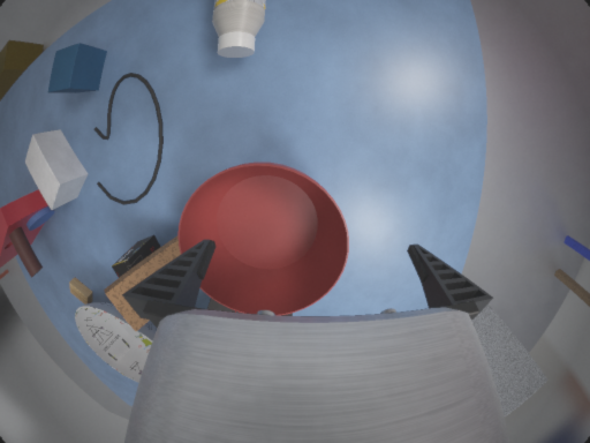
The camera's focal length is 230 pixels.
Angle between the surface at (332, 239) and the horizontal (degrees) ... 70
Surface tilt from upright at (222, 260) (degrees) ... 30
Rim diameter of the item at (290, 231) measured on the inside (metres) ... 0.133
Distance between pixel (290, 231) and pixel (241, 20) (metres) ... 0.193
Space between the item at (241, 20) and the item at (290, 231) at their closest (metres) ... 0.093
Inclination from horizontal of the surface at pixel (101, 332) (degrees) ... 48
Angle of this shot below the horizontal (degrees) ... 67
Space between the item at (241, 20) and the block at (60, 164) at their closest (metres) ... 0.208
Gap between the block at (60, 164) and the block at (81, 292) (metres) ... 0.162
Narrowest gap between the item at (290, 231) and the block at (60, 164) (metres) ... 0.165
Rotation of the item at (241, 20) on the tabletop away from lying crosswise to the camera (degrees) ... 88
